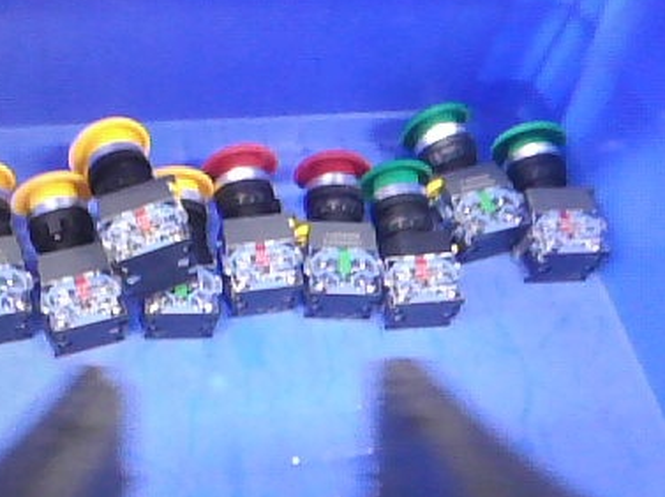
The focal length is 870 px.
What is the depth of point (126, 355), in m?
0.39
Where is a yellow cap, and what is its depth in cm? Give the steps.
Location: (119, 127)
Edge pixels: (69, 154), (145, 130)
Span in pixels = √((145 - 69)² + (154 - 130)²) = 80 px
True span ≈ 3.6 cm
Distance = focal length × true span / span in pixels = 870 × 3.6 / 80 = 39.1 cm
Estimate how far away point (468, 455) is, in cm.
8.5
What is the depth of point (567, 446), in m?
0.39
